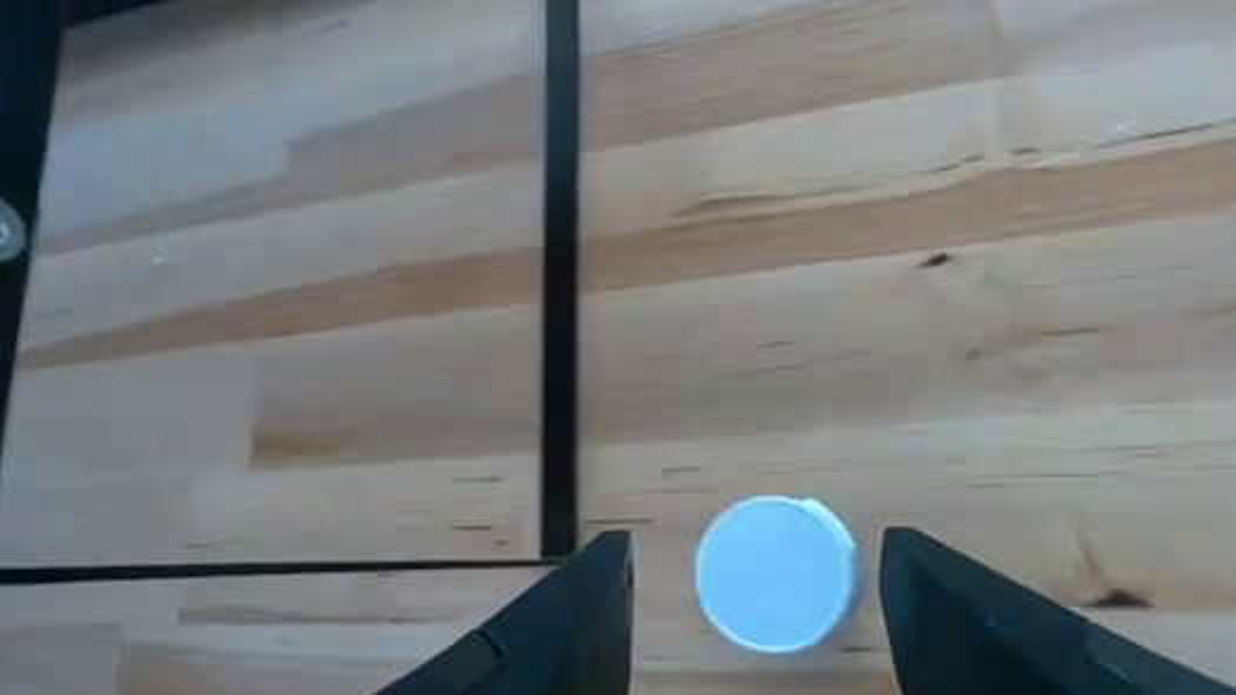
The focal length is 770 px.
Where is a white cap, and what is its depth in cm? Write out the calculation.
Pixel: (779, 579)
Edges: (696, 574), (857, 574)
Apparent size = 857 - 696 = 161 px
Real size ≈ 2.7 cm
Depth = focal length × real size / apparent size = 770 × 2.7 / 161 = 12.9 cm
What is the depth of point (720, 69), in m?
0.22
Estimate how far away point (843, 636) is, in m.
0.18
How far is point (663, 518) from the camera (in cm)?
20.2
